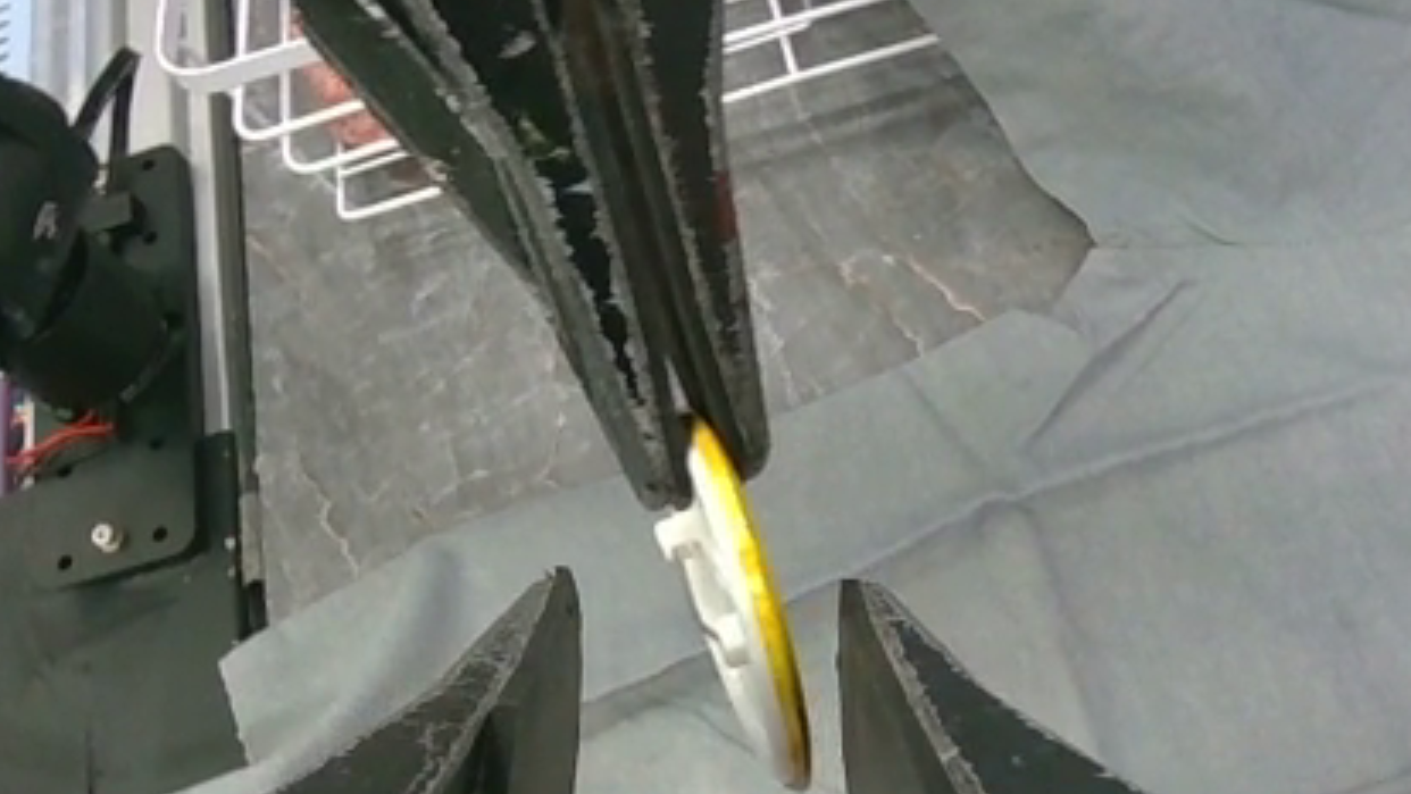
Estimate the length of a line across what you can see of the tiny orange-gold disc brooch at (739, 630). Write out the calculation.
Real size ~ 3.4 cm
Endpoints: (688, 477), (792, 787)
Size in the image = sqrt((792 - 688)**2 + (787 - 477)**2) = 327 px
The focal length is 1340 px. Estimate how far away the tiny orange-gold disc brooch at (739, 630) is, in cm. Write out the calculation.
Depth = focal length * real size / size in the image = 1340 * 3.4 / 327 = 13.9 cm
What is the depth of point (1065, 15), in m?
0.458
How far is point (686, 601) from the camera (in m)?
0.459
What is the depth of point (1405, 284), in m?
0.454
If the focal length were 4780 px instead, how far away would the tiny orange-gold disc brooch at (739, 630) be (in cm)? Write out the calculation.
Depth = focal length * real size / size in the image = 4780 * 3.4 / 327 = 49.7 cm
